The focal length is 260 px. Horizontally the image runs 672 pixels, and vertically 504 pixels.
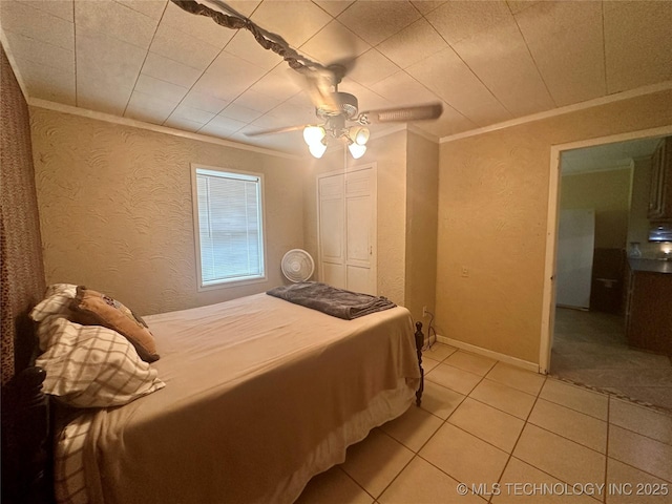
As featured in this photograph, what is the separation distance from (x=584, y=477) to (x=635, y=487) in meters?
0.23

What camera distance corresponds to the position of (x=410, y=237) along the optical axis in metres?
2.87

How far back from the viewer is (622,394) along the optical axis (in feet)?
7.24

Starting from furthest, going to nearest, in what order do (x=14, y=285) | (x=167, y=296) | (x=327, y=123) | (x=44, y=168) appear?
(x=167, y=296) → (x=44, y=168) → (x=327, y=123) → (x=14, y=285)

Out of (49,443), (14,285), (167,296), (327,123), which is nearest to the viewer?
(49,443)

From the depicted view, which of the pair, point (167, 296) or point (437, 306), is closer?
point (167, 296)

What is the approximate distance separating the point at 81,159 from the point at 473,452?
3855mm

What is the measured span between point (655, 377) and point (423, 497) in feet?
8.80

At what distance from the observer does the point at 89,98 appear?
2102 mm

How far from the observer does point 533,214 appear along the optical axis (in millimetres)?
2574

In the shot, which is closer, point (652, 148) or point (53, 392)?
point (53, 392)

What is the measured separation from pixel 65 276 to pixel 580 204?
7324 millimetres

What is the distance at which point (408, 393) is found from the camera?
2.06 metres

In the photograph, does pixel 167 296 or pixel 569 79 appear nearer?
pixel 569 79

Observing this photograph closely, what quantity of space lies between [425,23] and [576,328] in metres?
4.38

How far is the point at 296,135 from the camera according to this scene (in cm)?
300

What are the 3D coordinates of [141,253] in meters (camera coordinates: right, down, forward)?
(-1.98, 0.02, 2.65)

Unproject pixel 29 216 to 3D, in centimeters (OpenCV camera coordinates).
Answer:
(-203, -23, 173)

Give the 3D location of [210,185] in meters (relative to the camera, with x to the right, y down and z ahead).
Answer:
(-1.53, -0.82, 3.19)

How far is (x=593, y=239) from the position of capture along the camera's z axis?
14.2 ft

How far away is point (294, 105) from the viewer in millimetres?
2229

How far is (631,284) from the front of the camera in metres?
3.10

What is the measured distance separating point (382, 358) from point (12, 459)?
5.59ft
